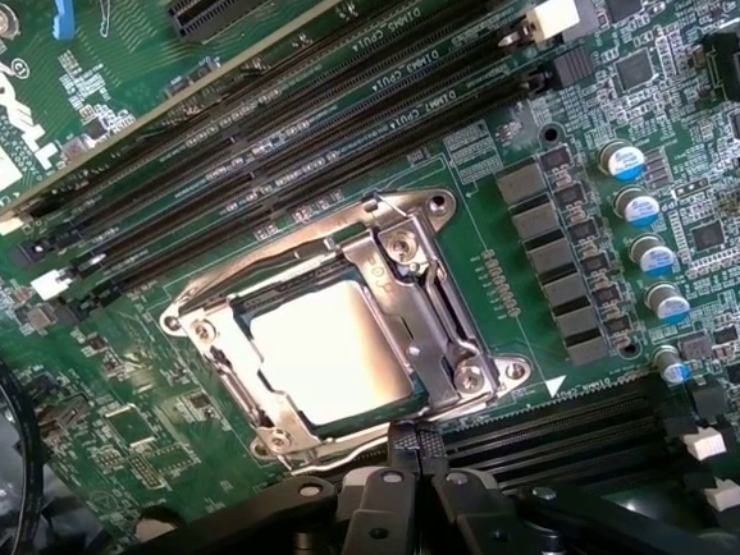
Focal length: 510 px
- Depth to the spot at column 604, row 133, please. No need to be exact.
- 12 centimeters.
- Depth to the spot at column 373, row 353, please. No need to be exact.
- 15 centimeters.
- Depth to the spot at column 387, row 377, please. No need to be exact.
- 15 centimeters.
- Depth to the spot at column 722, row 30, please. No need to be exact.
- 11 centimeters.
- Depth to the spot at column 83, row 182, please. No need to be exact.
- 14 centimeters.
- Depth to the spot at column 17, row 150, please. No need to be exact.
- 15 centimeters.
